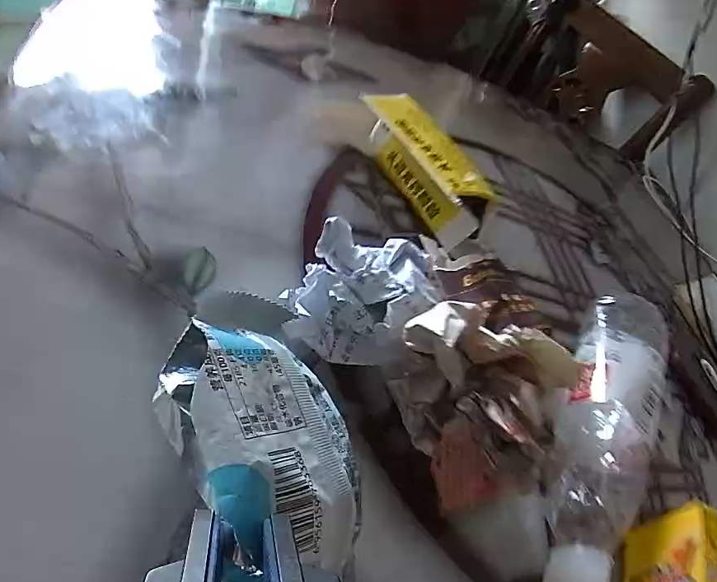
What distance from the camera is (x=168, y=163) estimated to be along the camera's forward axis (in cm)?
28.6

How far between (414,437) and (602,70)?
3.118 ft

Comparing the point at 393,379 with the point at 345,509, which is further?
the point at 393,379

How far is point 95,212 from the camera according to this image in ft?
0.784

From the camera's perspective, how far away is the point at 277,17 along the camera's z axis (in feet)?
1.753

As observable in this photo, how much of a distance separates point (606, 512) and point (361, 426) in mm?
125

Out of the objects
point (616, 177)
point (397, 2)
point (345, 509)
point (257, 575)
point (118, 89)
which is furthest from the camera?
point (397, 2)

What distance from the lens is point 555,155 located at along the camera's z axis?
565mm

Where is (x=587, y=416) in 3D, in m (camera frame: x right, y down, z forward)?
(0.117, 0.055, 0.230)

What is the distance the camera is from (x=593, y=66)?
87.3 centimetres

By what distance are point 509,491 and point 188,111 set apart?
0.309 m

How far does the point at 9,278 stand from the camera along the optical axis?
0.638 ft

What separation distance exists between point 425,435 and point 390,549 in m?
0.049

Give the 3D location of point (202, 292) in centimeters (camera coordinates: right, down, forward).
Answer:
(-7.3, 0.0, 23.2)

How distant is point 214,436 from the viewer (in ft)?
0.375

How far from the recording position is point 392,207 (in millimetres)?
338

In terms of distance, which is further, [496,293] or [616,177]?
[616,177]

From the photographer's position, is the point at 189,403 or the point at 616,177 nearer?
the point at 189,403

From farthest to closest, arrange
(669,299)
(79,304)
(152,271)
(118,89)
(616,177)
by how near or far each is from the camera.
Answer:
(616,177), (669,299), (118,89), (152,271), (79,304)

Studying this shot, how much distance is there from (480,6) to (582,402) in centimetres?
111.0

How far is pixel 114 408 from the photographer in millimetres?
177

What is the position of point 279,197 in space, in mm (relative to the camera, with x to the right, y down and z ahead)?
(-45, -57, 300)

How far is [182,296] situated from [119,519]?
0.109 meters
